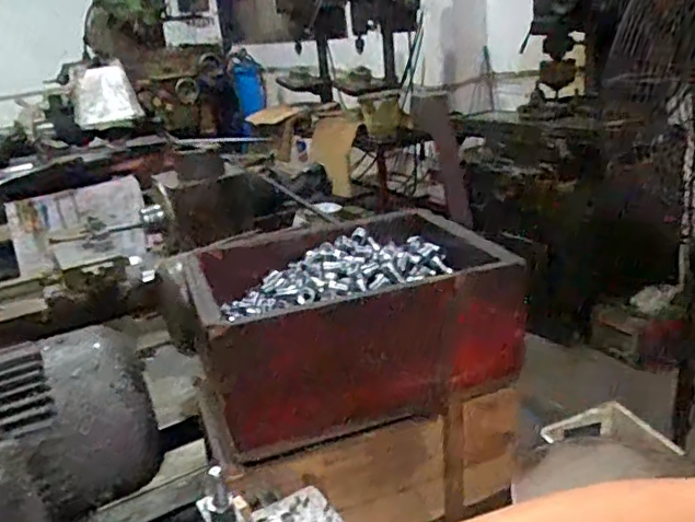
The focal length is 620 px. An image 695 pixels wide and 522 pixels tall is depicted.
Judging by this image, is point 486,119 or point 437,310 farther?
point 486,119

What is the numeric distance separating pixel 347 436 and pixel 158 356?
673 millimetres

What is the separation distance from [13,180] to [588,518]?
279.1cm

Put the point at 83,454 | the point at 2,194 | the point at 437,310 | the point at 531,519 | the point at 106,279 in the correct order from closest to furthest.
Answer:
1. the point at 531,519
2. the point at 83,454
3. the point at 437,310
4. the point at 106,279
5. the point at 2,194

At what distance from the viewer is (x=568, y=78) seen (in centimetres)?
250.8

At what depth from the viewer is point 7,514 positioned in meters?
0.533

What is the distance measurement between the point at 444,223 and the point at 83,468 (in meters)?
0.532

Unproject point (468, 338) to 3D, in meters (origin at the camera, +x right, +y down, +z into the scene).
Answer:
(0.137, 0.088, 0.708)

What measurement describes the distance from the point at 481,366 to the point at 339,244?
0.801ft

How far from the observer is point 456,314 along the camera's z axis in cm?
69.4

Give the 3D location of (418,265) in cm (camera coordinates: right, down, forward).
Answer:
(8.9, 0.6, 78.8)

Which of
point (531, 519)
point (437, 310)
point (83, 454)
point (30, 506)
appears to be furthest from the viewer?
point (437, 310)

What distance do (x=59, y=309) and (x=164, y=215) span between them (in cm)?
28.9

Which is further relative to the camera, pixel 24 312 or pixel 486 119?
pixel 486 119

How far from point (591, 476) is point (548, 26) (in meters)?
2.088

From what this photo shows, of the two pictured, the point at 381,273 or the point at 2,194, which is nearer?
the point at 381,273

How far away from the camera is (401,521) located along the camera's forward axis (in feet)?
2.409

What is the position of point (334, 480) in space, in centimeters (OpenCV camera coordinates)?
(-1.5, 24.0, 68.0)

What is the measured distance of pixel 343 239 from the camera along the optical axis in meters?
0.835

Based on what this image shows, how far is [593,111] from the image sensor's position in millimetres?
2594

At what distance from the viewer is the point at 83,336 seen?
66.2cm

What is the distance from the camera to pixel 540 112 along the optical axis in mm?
2684

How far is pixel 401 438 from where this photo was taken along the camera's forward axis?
699 millimetres
